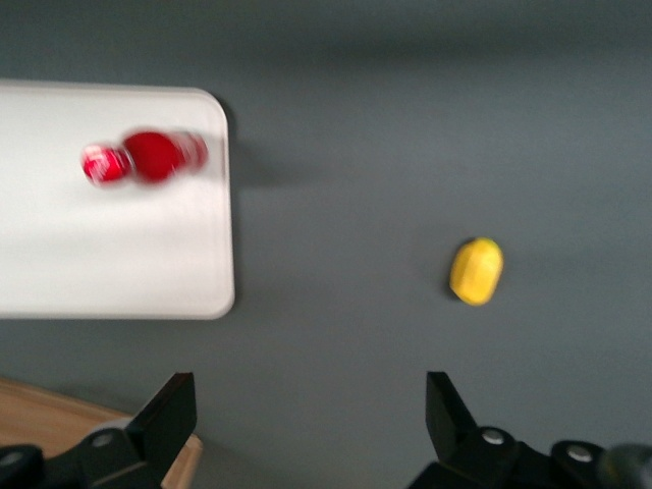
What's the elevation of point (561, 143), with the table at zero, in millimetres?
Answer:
0
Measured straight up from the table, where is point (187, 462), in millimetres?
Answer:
46
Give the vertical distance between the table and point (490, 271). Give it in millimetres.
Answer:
44
